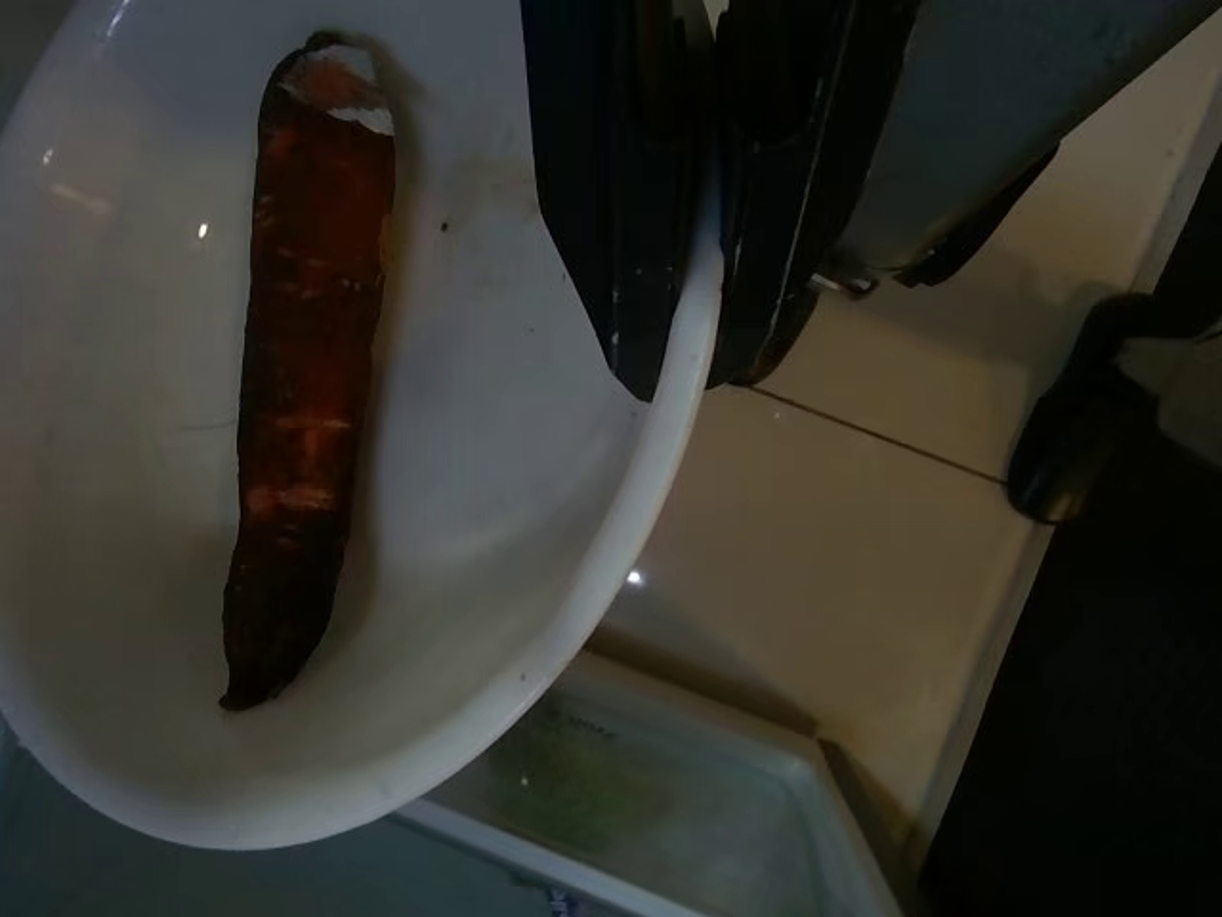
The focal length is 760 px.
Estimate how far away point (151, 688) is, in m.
0.134
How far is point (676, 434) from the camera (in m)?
0.080
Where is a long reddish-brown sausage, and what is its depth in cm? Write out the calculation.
Position in the image: (325, 176)
Edge pixels: (288, 681), (334, 39)
Apparent size = √((334 - 288)² + (681 - 39)²) = 644 px
True size ≈ 12.2 cm
Distance = focal length × true size / apparent size = 760 × 12.2 / 644 = 14.4 cm
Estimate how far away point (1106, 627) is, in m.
0.624
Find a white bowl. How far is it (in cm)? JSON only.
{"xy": [520, 476], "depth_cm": 12.5}
